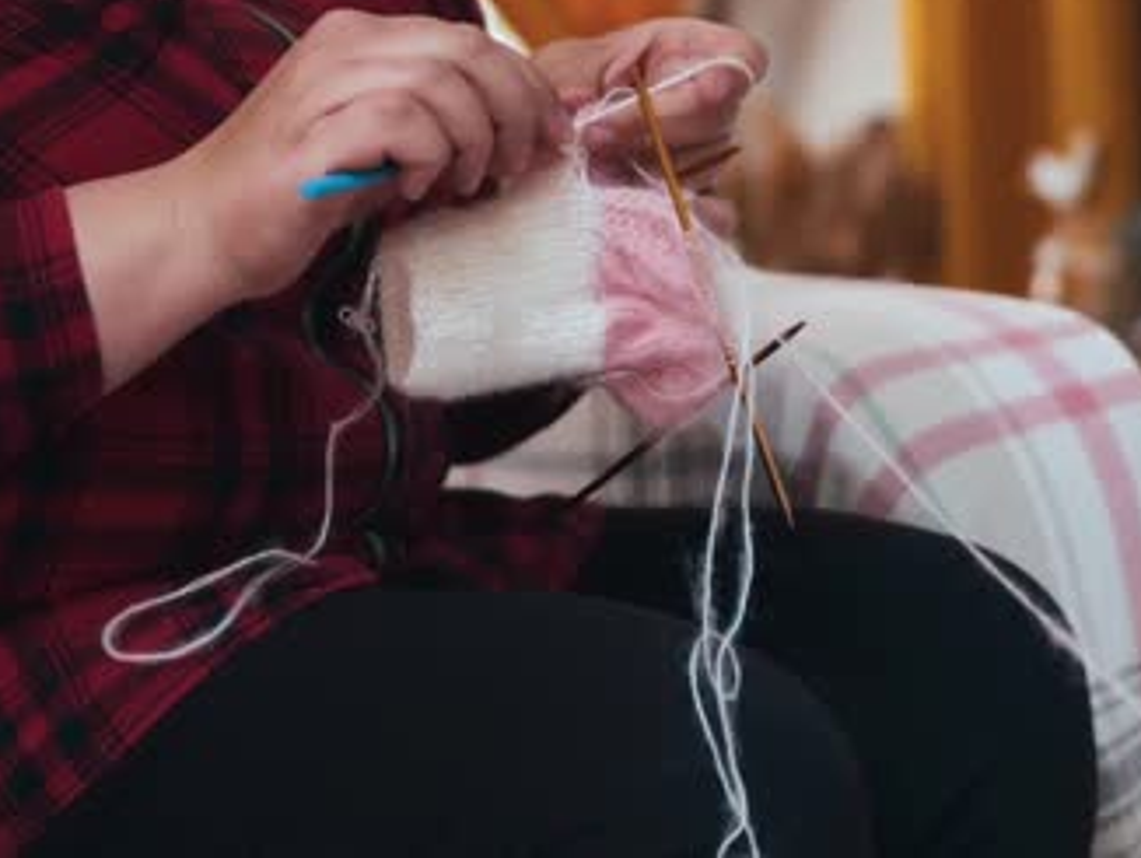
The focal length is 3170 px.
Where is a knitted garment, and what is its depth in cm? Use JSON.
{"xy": [554, 299], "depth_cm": 118.2}
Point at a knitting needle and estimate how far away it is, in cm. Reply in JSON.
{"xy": [691, 232], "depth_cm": 123.4}
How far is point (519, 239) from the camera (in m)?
1.18
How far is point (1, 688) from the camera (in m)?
1.13
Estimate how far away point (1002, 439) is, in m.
1.46
